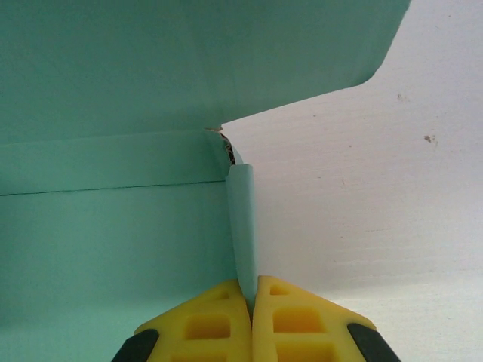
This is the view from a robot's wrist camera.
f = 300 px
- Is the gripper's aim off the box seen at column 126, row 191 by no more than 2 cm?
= No.
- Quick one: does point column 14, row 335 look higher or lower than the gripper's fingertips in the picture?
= Lower.
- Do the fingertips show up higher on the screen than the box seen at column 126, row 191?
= No.
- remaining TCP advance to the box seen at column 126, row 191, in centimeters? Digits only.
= 3.9
